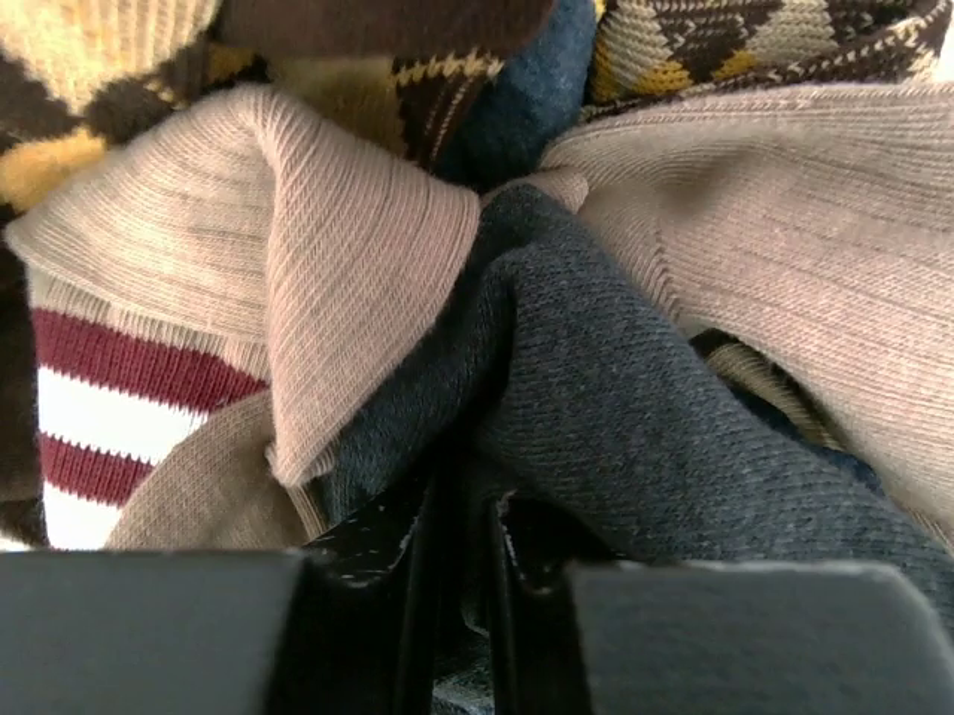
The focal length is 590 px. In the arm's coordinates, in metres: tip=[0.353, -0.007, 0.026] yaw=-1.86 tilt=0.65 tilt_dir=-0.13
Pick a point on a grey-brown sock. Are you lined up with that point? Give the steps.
Grey-brown sock: at (345, 253)
Spot straight below the gripper: (462, 441)
Offset right in the image ~ -0.009 m
Offset up in the image ~ 0.049 m
Image right, in the arm's axes = (cos(yaw), sin(yaw)) = (cos(-1.86), sin(-1.86)) = (-0.285, -0.958)
Image up, in the arm's axes = (-sin(yaw), cos(yaw)) = (0.958, -0.285)
Move = offset right * image right + offset up * image up = -0.009 * (-0.285, -0.958) + 0.049 * (0.958, -0.285) = (0.050, -0.005) m
Goal = tip + move = (0.353, -0.007) + (0.050, -0.005) = (0.403, -0.012) m
Distance to move = sqrt(0.050**2 + (-0.005)**2) = 0.050 m
Lined up (within 0.02 m)? 0.050 >= 0.02, so no
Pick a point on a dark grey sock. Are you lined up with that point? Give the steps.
Dark grey sock: at (626, 419)
Spot straight below the gripper: (462, 441)
Offset right in the image ~ 0.032 m
Offset up in the image ~ 0.026 m
Image right, in the arm's axes = (cos(yaw), sin(yaw)) = (cos(-1.86), sin(-1.86)) = (-0.285, -0.958)
Image up, in the arm's axes = (-sin(yaw), cos(yaw)) = (0.958, -0.285)
Move = offset right * image right + offset up * image up = 0.032 * (-0.285, -0.958) + 0.026 * (0.958, -0.285) = (0.016, -0.038) m
Goal = tip + move = (0.353, -0.007) + (0.016, -0.038) = (0.369, -0.045) m
Distance to move = sqrt(0.016**2 + (-0.038)**2) = 0.041 m
Lined up (within 0.02 m)? 0.041 >= 0.02, so no
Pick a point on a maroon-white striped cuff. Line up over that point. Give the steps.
Maroon-white striped cuff: at (90, 419)
Spot straight below the gripper: (462, 441)
Offset right in the image ~ -0.059 m
Offset up in the image ~ 0.020 m
Image right, in the arm's axes = (cos(yaw), sin(yaw)) = (cos(-1.86), sin(-1.86)) = (-0.285, -0.958)
Image up, in the arm's axes = (-sin(yaw), cos(yaw)) = (0.958, -0.285)
Move = offset right * image right + offset up * image up = -0.059 * (-0.285, -0.958) + 0.020 * (0.958, -0.285) = (0.036, 0.051) m
Goal = tip + move = (0.353, -0.007) + (0.036, 0.051) = (0.389, 0.044) m
Distance to move = sqrt(0.036**2 + 0.051**2) = 0.062 m
Lined up before the move (within 0.02 m)? 0.062 >= 0.02, so no
